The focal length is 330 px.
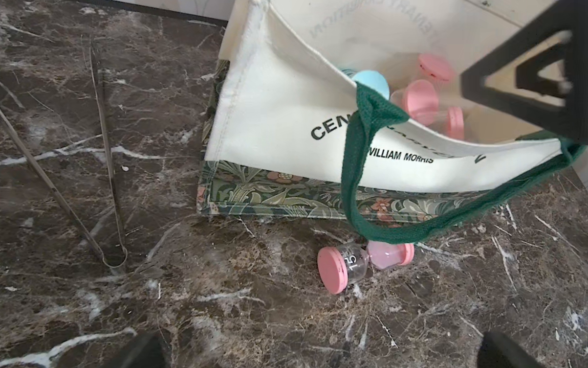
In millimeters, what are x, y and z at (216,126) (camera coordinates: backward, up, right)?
(-235, 38, -53)

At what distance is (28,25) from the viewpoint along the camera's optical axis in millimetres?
376

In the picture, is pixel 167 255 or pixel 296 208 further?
pixel 296 208

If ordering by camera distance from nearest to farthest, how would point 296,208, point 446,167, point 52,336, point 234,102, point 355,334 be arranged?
point 234,102 < point 52,336 < point 446,167 < point 355,334 < point 296,208

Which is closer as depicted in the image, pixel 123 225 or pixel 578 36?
pixel 578 36

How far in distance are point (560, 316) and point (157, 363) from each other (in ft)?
1.702

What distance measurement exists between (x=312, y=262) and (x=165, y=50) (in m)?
0.303

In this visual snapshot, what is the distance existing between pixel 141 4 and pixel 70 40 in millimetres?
124

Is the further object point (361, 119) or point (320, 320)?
point (320, 320)

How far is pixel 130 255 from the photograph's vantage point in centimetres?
30.5

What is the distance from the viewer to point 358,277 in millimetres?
333

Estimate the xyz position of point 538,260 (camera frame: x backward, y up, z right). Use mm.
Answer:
(-452, -103, 352)

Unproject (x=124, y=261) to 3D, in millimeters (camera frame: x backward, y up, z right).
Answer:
(-302, -62, -144)

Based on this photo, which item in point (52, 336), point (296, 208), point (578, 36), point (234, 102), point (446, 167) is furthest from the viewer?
point (296, 208)

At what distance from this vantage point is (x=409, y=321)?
1.162 ft

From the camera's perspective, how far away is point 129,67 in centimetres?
39.2

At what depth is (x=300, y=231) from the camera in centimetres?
36.4

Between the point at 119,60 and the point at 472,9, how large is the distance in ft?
1.292

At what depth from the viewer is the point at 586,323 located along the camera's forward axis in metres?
0.427

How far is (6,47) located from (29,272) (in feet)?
0.755

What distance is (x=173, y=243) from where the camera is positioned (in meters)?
0.320

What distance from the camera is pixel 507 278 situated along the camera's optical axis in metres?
0.420

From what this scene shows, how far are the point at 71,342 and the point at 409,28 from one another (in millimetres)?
405
